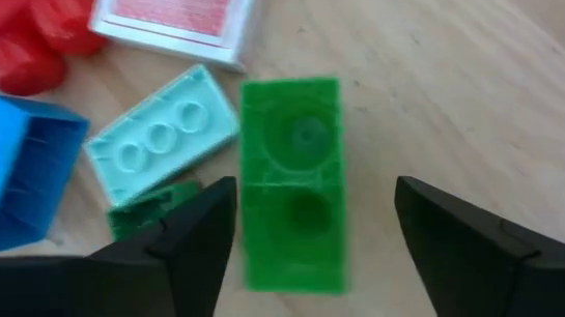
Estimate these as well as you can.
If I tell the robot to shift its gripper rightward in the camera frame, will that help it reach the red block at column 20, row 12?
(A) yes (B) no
(B) no
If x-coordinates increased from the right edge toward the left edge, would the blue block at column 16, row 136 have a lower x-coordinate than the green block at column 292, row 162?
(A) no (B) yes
(A) no
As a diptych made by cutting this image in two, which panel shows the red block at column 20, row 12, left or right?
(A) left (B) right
(A) left
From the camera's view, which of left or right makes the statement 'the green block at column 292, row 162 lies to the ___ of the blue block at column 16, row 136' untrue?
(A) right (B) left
(B) left
